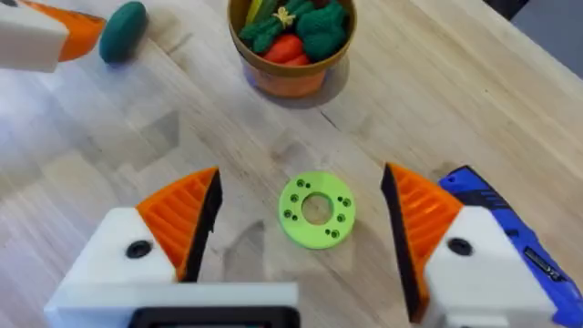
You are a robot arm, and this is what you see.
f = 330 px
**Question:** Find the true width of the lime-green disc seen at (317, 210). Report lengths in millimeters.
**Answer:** Roughly 86 millimeters.

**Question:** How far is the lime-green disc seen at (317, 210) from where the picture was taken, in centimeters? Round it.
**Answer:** Approximately 39 centimeters.

